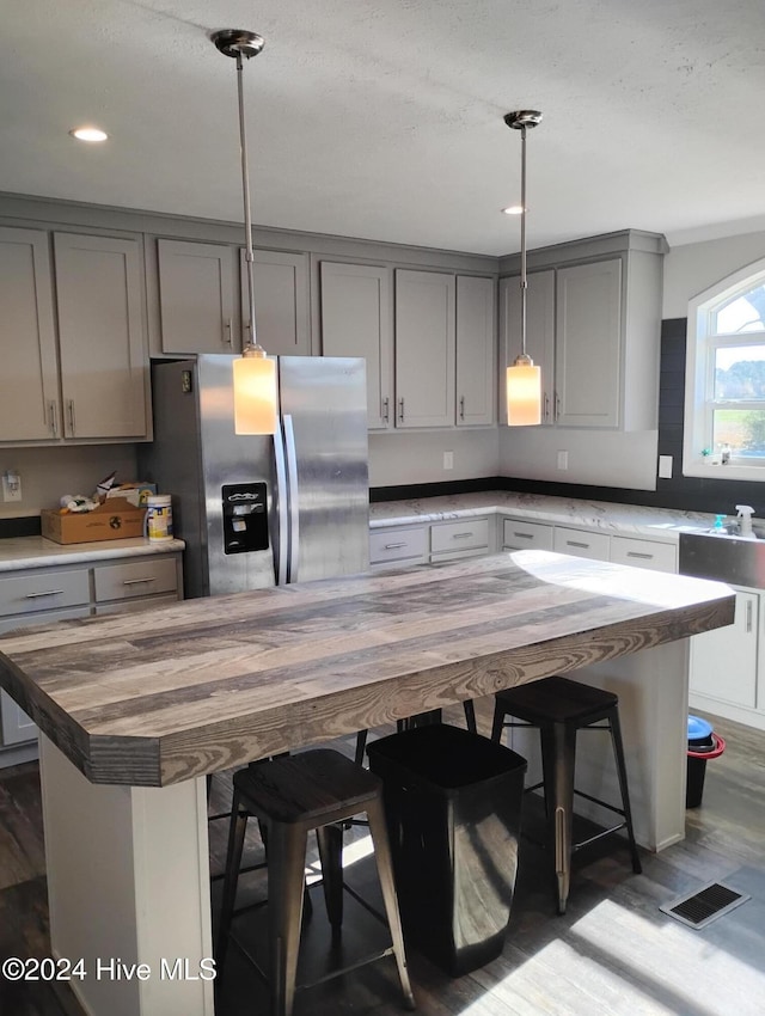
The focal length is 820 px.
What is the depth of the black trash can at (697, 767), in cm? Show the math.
Edge pixels: (698, 717), (696, 809)
Real span ≈ 33.6 cm
Span in the image = √((698 - 696)² + (809 - 717)²) = 92 px
Depth = focal length · real span / span in the image = 820 · 33.6 / 92 = 299.5 cm
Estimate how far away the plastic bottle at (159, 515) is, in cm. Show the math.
Edge pixels: (159, 494), (159, 541)
Real span ≈ 21.0 cm
Span in the image = 541 - 494 = 47 px
Depth = focal length · real span / span in the image = 820 · 21.0 / 47 = 366.4 cm
